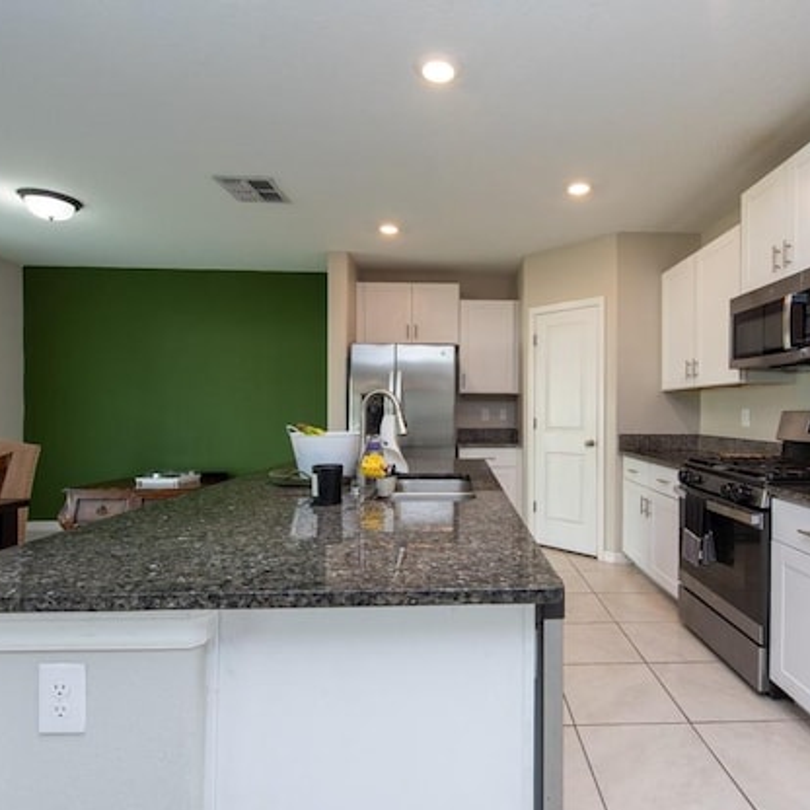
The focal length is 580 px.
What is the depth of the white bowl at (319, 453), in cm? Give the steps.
Opposite edges: (292, 453), (359, 453)
Physical size ≈ 23.6 cm
Size in the image = 359 − 292 = 67 px
Distance = focal length × physical size / size in the image = 580 × 23.6 / 67 = 204.3 cm
